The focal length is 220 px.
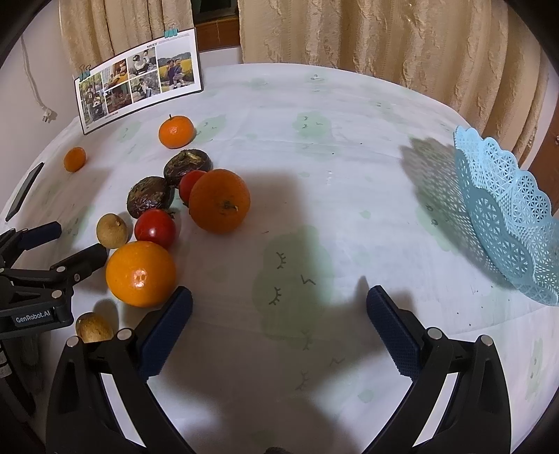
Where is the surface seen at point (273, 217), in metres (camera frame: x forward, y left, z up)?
(0.145, 0.003, 0.008)

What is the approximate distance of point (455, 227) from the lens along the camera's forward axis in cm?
13.7

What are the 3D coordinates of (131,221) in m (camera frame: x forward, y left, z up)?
(0.147, 0.119, 0.006)

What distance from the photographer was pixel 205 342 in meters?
0.10

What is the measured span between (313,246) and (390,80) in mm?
685

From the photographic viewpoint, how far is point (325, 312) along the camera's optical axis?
107 mm

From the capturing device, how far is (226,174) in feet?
0.40

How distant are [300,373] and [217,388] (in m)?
0.04

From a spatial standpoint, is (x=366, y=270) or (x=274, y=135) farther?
(x=274, y=135)

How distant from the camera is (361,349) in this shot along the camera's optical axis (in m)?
0.09

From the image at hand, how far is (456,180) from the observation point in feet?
0.57

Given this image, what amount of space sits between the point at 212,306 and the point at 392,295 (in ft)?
0.34

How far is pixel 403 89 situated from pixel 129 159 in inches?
20.54

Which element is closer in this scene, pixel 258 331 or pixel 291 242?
pixel 258 331

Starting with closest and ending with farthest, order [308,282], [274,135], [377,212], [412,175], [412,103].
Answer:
[308,282]
[377,212]
[412,175]
[274,135]
[412,103]

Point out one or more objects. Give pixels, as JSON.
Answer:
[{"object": "blue lace basket", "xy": [507, 217]}]

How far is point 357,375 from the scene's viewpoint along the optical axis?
0.281ft

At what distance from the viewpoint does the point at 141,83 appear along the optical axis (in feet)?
0.92
